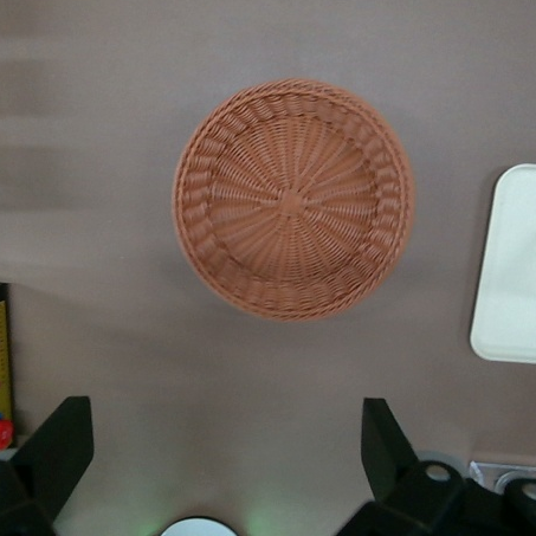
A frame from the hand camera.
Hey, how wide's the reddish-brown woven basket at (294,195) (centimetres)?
I'd put it at 28.9cm.
